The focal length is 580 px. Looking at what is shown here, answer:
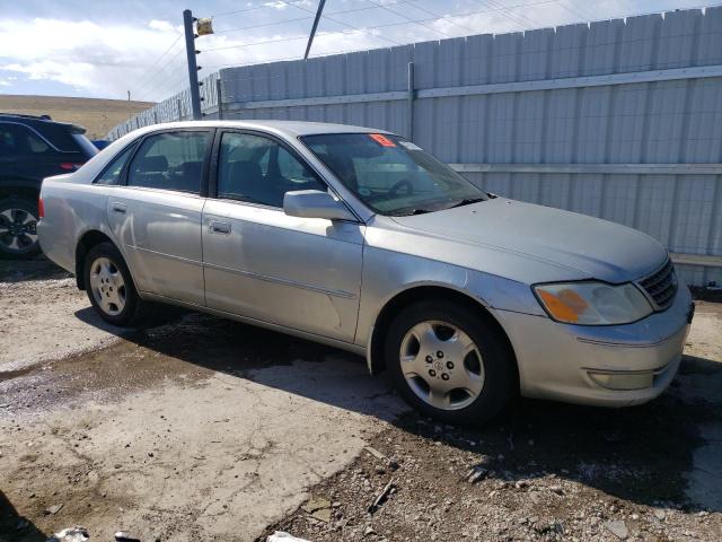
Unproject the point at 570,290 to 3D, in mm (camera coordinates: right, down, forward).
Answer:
(1005, 95, 2809)

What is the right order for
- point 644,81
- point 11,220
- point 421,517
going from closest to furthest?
point 421,517
point 644,81
point 11,220

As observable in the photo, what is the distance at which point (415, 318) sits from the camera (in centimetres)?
317

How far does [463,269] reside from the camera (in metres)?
2.99

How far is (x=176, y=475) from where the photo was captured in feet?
9.15

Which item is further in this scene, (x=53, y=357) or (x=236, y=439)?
(x=53, y=357)

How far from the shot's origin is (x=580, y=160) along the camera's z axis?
647cm

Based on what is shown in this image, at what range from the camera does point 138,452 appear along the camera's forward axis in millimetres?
2996

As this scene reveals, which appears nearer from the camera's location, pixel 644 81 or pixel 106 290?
pixel 106 290

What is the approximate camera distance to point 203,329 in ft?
16.2

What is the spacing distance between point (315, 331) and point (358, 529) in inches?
54.5

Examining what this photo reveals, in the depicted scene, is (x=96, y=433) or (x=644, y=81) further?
(x=644, y=81)

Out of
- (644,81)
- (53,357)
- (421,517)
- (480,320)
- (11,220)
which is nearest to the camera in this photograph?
(421,517)

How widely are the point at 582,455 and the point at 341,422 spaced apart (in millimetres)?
1287

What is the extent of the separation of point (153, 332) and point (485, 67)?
4.74 m

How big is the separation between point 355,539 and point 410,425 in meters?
0.96

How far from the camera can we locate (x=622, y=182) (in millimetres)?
6262

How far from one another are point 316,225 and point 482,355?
4.06 ft

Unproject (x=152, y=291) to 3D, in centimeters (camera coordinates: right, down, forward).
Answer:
(-158, 16, 445)

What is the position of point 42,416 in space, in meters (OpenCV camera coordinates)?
(-1.85, 0.84, 3.40)

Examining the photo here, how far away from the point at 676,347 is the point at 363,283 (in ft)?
5.47

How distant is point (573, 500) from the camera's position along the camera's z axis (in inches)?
103

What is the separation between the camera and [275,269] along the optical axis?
364cm
